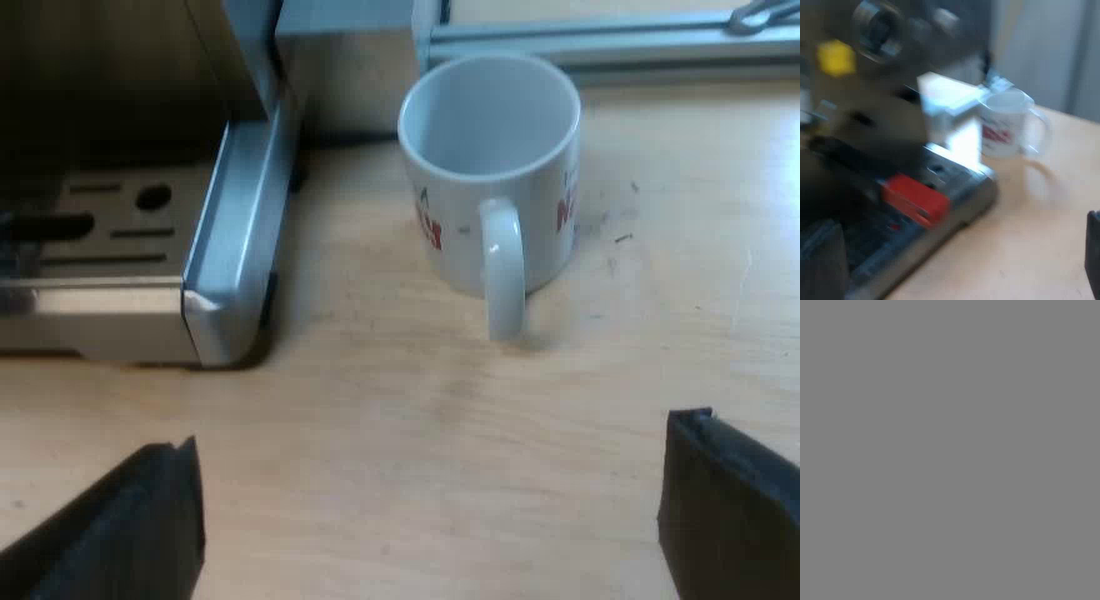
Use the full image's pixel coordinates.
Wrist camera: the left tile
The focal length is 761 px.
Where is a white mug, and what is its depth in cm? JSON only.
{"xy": [490, 137], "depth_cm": 40.2}
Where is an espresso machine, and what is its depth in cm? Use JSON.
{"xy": [238, 238], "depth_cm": 38.3}
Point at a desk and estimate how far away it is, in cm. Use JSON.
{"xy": [411, 425], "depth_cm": 37.2}
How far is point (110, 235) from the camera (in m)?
0.393
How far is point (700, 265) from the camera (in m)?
0.399
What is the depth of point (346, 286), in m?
0.423
